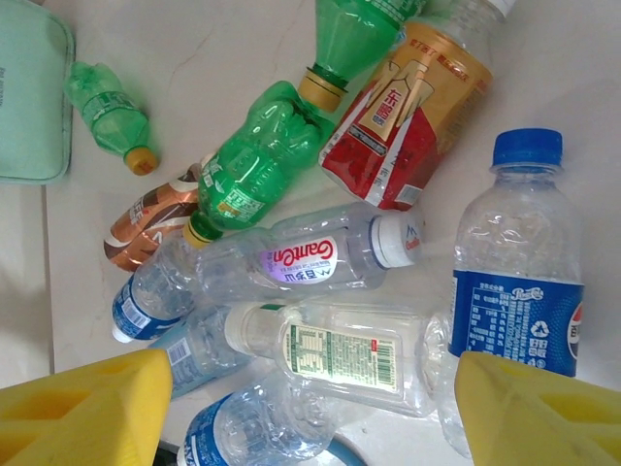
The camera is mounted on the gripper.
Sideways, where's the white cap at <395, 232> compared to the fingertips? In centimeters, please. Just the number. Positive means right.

4.6

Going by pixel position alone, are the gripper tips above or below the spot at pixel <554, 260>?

below

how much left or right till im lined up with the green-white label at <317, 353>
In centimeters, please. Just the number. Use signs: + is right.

0.3

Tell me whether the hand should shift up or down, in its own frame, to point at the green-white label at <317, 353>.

down

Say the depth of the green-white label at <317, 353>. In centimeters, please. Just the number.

22.3

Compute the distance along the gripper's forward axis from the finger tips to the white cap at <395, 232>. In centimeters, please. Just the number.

12.2

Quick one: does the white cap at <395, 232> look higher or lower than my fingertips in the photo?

higher

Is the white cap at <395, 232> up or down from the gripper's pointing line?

down

